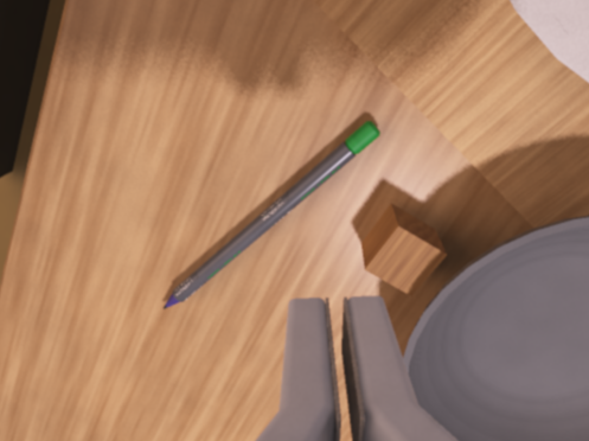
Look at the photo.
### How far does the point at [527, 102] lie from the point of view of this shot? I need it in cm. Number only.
17.1

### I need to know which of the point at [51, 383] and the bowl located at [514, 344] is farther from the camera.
point at [51, 383]

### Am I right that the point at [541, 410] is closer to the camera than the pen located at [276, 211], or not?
no

